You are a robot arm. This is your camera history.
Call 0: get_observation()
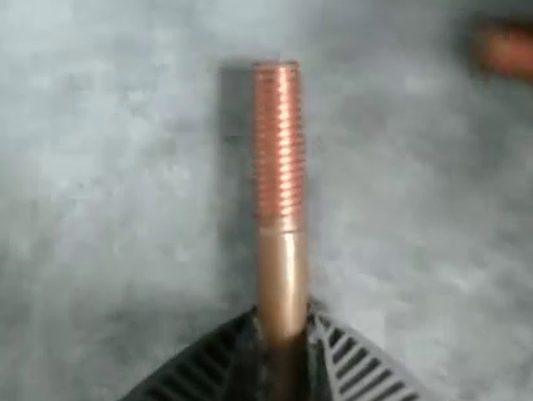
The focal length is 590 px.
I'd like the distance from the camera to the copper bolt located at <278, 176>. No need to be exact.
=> 11 centimeters
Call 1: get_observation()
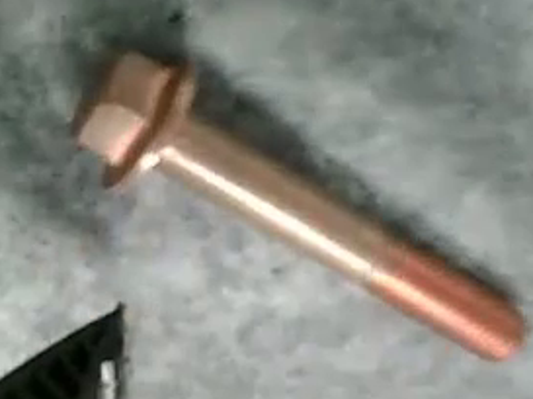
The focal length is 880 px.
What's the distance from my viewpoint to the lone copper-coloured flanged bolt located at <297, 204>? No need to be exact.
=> 13 centimeters
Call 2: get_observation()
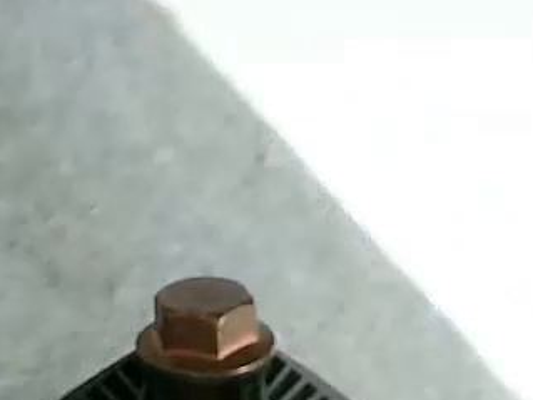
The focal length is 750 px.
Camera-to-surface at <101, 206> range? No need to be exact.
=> 32 centimeters
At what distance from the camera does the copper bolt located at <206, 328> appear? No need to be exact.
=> 12 centimeters
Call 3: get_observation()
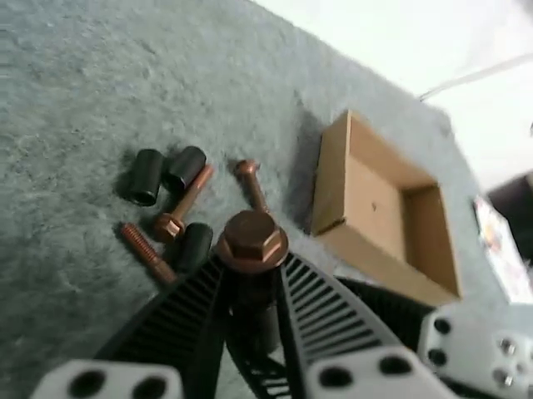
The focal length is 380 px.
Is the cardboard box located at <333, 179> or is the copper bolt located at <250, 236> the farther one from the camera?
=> the cardboard box
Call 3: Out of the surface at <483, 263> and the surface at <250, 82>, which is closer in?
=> the surface at <250, 82>
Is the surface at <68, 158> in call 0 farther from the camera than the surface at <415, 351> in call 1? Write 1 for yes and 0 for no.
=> 0
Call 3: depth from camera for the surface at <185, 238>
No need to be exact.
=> 22 centimeters
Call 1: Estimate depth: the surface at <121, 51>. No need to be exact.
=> 12 centimeters
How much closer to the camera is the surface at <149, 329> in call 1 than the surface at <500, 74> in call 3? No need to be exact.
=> 51 centimeters
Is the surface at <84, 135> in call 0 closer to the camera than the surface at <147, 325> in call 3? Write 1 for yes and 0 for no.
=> 0
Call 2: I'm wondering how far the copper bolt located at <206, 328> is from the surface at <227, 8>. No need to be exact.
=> 36 centimeters
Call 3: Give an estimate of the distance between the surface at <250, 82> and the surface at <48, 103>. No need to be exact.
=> 18 centimeters
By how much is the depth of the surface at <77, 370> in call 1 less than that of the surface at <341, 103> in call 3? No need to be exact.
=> 33 centimeters
